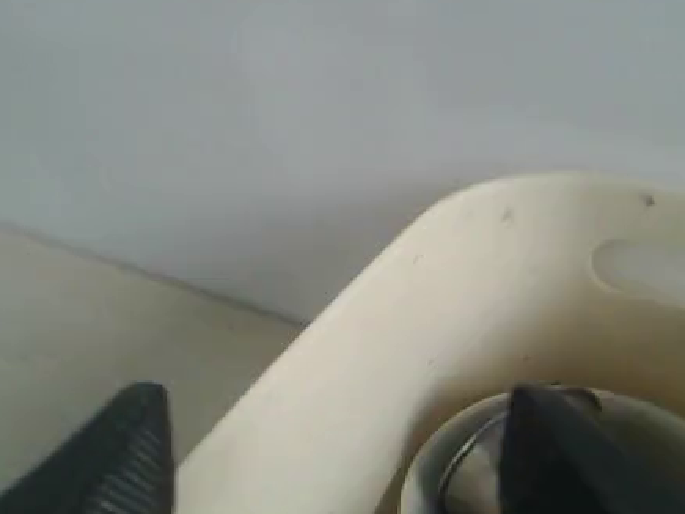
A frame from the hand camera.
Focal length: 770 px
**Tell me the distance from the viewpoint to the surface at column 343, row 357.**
265 mm

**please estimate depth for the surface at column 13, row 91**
502 mm

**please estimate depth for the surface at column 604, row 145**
301 mm

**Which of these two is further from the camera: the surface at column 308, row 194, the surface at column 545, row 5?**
the surface at column 308, row 194

